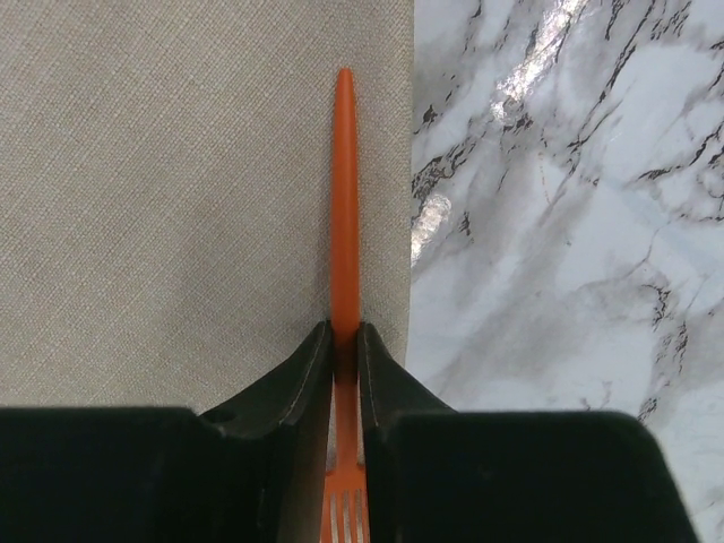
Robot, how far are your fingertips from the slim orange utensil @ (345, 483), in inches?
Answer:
I estimate 2.3 inches.
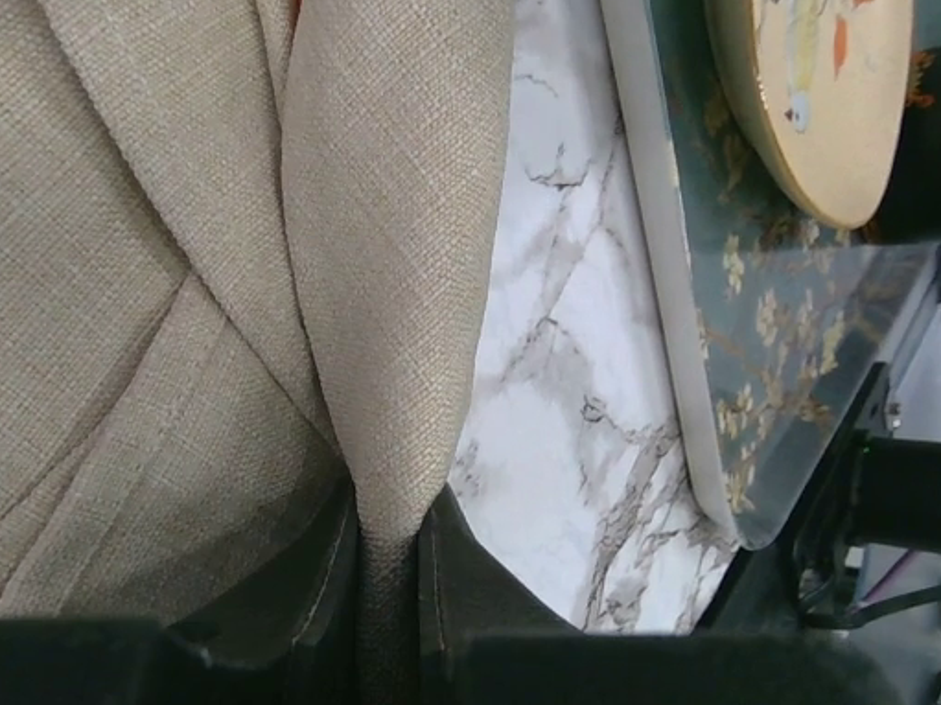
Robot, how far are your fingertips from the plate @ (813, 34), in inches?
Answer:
I estimate 11.1 inches.
